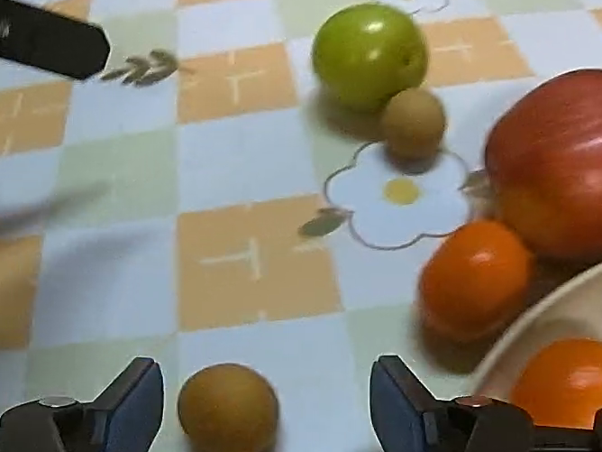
If a robot cleared objects in order of distance from the camera, farthest first, would the green fruit at (369,52) be cleared before the small brown fruit at (224,402)? Answer: yes
After swapping the positions of the green fruit at (369,52) and the small brown fruit at (224,402) in an editor, which side of the small brown fruit at (224,402) is the green fruit at (369,52) on, right or left? Answer: left
Which way does the small brown fruit at (224,402) slide in the picture if it's pulled away from the green fruit at (369,52), left or right? Answer: left
If a lamp at the camera lit two equally pale objects, which would get more light, the green fruit at (369,52) or the small brown fruit at (224,402)? Answer: the small brown fruit
Turn the image upside down: which of the small brown fruit at (224,402) or the green fruit at (369,52) would now appear higher? Answer: the small brown fruit
